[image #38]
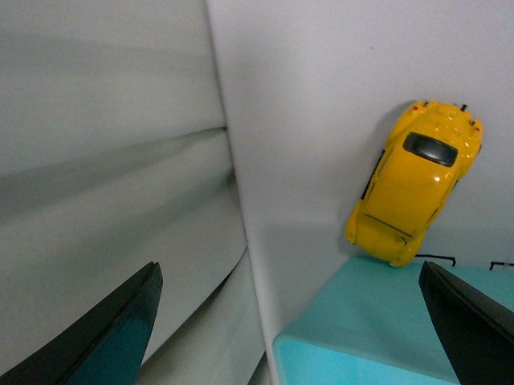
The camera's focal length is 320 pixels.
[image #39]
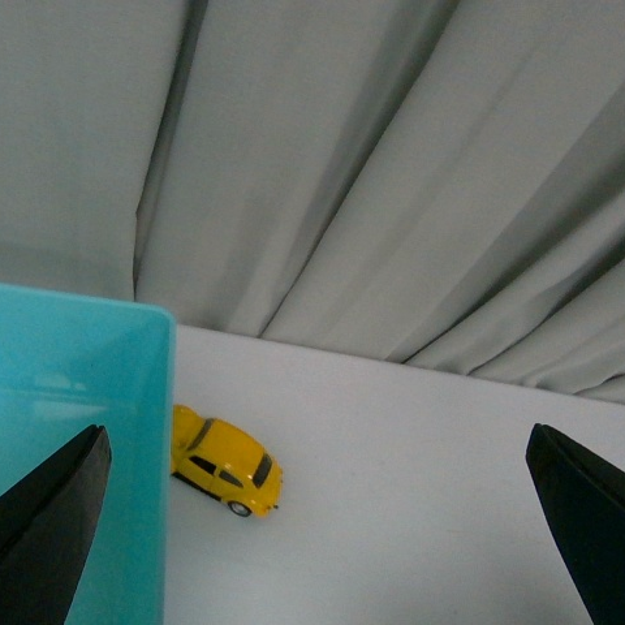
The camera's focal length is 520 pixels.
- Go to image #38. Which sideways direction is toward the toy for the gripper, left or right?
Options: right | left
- right
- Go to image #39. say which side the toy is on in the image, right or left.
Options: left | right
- left
